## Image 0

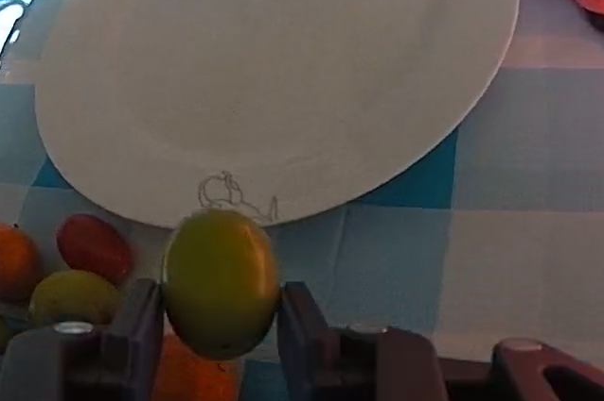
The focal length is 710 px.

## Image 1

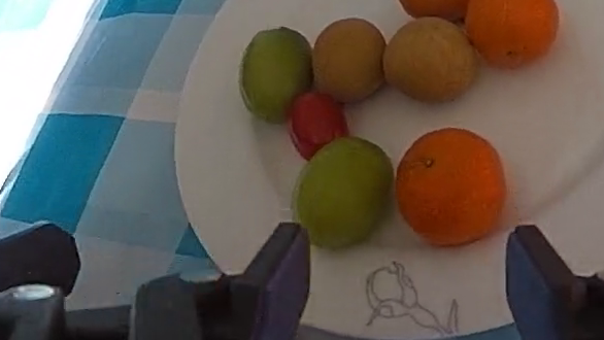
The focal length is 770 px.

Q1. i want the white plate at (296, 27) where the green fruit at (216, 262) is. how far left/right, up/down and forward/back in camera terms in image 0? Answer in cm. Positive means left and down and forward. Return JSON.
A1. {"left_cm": 3.2, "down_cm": 6.8, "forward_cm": -14.1}

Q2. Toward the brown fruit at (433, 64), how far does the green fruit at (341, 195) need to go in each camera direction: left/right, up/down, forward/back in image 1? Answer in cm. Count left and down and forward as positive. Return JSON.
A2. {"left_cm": -2.8, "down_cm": -3.9, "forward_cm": 2.0}

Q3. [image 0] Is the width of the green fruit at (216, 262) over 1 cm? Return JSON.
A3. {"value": true}

